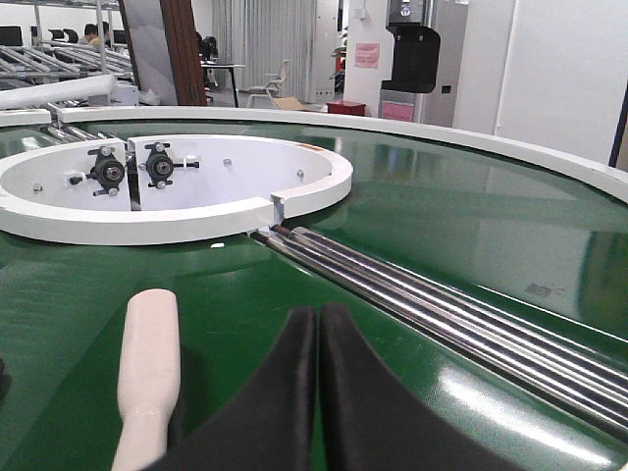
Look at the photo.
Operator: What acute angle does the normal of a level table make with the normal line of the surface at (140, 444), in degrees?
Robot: 3 degrees.
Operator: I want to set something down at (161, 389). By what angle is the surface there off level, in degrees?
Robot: 24 degrees.
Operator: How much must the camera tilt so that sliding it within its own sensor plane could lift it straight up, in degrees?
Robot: 22 degrees.
